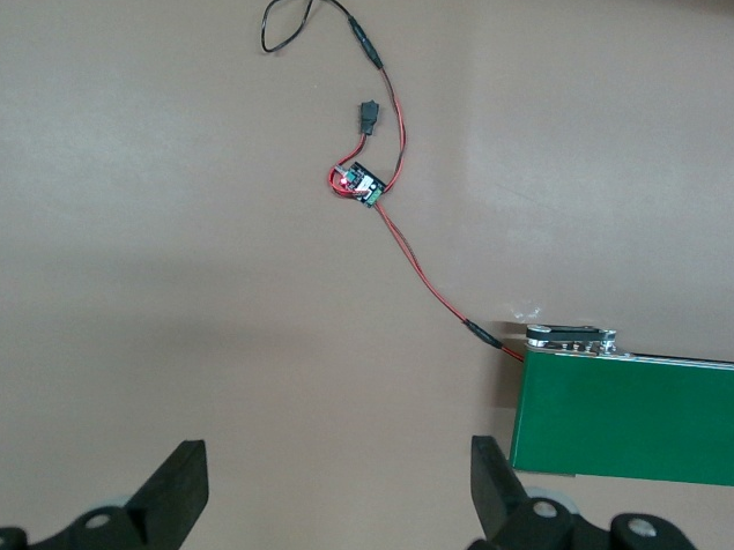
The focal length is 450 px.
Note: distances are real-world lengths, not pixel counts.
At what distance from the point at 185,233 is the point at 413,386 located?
35.3 centimetres

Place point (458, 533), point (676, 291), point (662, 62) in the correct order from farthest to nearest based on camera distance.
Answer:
point (458, 533)
point (676, 291)
point (662, 62)

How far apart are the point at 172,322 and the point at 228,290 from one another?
8.4 centimetres

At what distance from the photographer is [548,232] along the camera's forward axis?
57.1cm

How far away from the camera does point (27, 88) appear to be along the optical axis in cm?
53.5

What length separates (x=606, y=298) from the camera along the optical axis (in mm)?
583

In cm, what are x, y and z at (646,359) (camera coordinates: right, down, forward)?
(33.4, 10.2, 52.8)

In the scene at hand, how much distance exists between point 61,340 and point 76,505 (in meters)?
0.232

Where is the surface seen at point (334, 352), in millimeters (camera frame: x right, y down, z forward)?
(-42, 102, 586)

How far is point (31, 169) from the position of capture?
547mm

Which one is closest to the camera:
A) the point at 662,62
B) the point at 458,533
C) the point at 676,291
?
the point at 662,62

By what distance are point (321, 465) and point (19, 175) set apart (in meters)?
0.531

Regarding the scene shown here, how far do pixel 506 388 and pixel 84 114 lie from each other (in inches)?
24.98

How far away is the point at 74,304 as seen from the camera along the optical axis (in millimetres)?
570

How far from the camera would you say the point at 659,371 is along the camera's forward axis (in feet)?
1.723

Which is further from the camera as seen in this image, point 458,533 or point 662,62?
point 458,533

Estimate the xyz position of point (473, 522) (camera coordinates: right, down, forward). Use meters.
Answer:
(0.150, 0.349, 0.621)

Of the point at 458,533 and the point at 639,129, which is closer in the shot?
the point at 639,129

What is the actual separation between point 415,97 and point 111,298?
45.8 cm

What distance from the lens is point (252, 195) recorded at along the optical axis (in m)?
0.558

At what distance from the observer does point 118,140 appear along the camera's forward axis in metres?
0.546

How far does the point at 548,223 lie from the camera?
1.867ft
